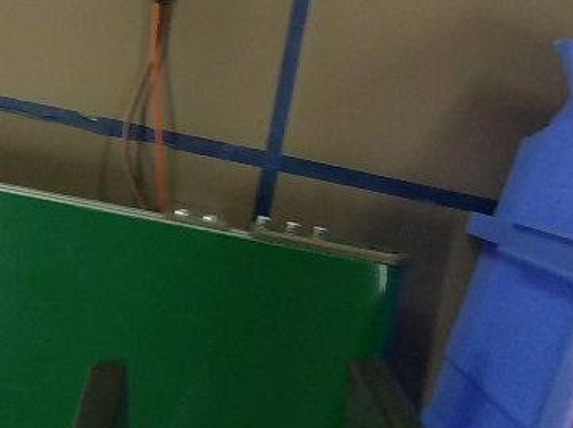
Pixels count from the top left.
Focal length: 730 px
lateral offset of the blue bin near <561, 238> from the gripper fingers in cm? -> 16 cm right
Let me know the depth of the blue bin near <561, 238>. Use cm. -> Approx. 34 cm
